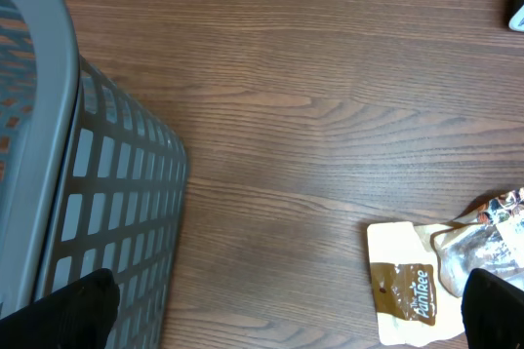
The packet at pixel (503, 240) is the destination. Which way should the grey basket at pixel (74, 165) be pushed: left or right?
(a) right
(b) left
a
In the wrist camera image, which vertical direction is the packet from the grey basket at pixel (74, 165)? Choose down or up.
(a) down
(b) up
a
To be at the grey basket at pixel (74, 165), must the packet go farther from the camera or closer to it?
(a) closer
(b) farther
a
